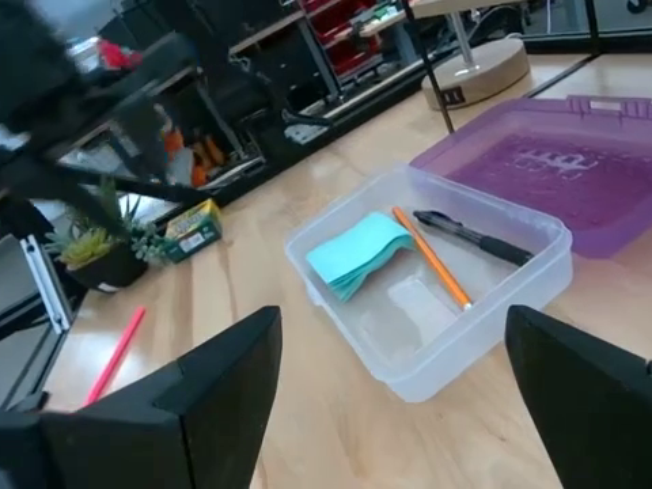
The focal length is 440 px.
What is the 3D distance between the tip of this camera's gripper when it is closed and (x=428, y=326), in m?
0.175

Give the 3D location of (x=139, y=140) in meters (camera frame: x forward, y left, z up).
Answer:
(0.301, 0.125, 0.070)

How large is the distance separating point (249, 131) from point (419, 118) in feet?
0.845

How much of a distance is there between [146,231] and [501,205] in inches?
19.06

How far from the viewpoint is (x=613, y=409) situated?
0.066 m

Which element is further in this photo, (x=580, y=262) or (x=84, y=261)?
(x=84, y=261)

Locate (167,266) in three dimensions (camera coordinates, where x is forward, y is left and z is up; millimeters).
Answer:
(591, 208, -30)

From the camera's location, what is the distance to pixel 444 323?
0.881 ft

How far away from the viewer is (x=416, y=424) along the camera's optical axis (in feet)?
0.736

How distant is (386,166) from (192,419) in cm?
47.9

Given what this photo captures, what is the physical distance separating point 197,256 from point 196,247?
0.015 meters

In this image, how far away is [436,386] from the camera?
229mm

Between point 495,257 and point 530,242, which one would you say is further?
point 495,257

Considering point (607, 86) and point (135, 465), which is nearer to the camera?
point (135, 465)

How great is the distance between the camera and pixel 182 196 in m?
0.671

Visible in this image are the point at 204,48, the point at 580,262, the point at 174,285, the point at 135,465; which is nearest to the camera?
the point at 135,465

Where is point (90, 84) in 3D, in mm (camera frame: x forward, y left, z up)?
(281, 147, 100)

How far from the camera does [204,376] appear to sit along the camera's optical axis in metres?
0.069

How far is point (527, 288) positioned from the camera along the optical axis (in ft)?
0.720

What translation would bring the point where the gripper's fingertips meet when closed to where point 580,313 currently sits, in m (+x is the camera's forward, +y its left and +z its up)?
(0.119, -0.121, -0.018)

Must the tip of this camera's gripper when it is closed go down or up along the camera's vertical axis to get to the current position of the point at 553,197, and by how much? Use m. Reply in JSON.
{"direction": "up", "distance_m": 0.053}

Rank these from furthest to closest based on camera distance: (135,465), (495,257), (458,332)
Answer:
1. (495,257)
2. (458,332)
3. (135,465)

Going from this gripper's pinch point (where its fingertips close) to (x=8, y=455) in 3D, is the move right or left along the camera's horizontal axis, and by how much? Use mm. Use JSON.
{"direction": "left", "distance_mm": 43}

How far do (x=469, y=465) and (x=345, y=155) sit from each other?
0.480 metres

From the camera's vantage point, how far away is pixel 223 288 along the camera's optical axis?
0.459 m

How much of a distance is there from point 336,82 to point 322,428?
3867mm

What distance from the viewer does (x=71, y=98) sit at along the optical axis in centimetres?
27.7
